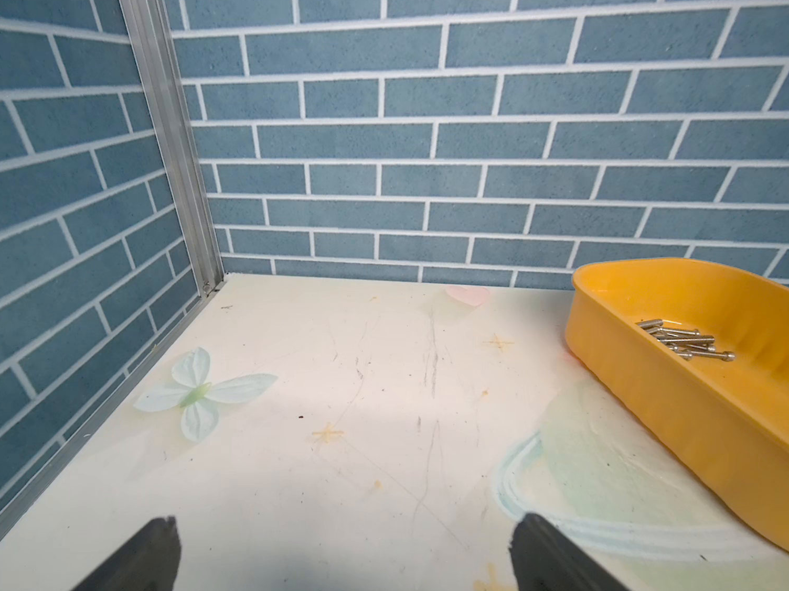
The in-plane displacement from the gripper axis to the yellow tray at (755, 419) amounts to 22 centimetres to the right and 4 centimetres down.
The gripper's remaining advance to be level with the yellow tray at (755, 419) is 8 centimetres.
